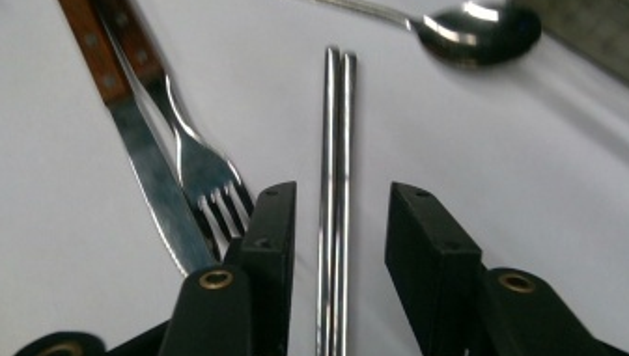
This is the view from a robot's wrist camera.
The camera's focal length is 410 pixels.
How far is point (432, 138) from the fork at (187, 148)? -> About 0.104 meters.
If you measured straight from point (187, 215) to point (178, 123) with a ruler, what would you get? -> Just about 0.043 meters.
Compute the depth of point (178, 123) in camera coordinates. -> It's about 0.177 meters away.
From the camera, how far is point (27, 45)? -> The camera is 0.205 meters from point (27, 45).
